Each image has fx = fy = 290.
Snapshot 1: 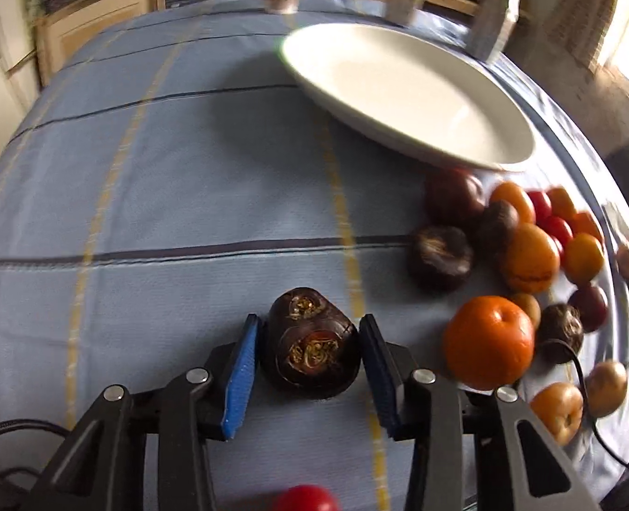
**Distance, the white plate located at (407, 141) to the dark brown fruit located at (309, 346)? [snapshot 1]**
Straight line: 12.6 cm.

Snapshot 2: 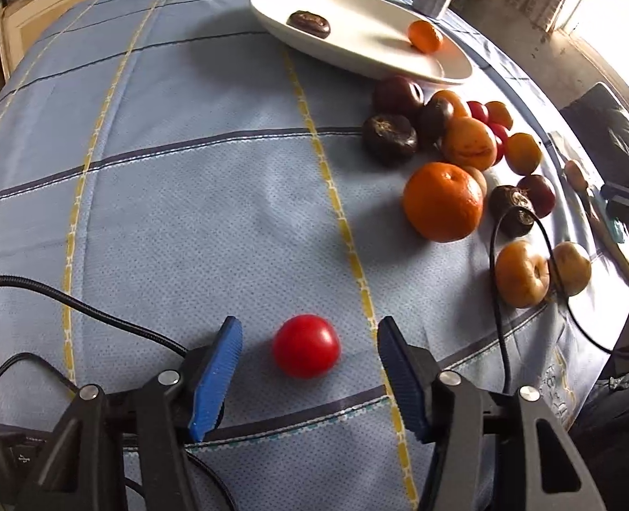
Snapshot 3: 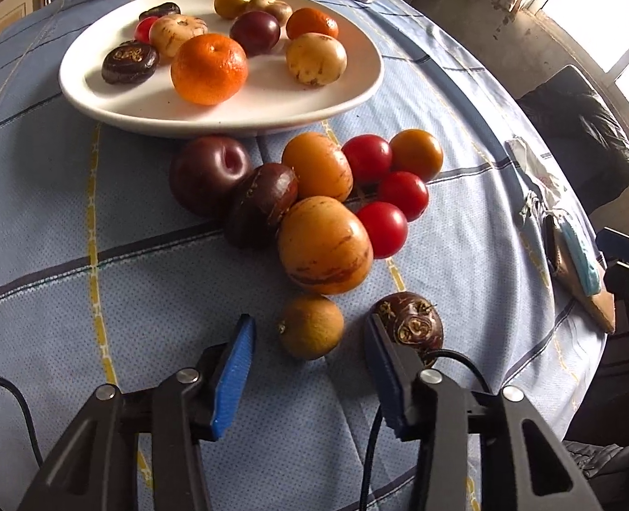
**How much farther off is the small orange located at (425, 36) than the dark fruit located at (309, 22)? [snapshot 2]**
My estimate is 4.3 cm.

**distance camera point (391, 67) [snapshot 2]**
17.7 cm or so.

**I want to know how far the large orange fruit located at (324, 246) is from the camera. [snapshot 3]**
Somewhere near 10.8 cm.

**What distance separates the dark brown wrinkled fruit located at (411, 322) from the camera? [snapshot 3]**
12.5 cm.

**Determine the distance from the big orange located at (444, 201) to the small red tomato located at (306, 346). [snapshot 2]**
They're about 9.8 cm apart.

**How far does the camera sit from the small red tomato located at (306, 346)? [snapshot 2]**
Somewhere near 10.8 cm.

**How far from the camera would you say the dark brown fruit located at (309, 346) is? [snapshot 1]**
10.4 cm.

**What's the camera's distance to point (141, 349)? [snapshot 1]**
Around 11.7 cm.

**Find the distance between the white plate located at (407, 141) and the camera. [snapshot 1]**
Roughly 15.3 cm from the viewpoint.

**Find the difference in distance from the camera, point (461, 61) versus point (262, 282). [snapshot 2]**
It's 11.3 cm farther away.

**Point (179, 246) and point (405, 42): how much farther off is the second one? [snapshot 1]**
12.8 cm, approximately.

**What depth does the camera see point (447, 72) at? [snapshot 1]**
27.3 cm or so.

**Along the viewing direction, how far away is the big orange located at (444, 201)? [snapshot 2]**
Estimated at 13.5 cm.

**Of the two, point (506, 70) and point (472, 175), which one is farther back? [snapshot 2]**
It would be point (506, 70).

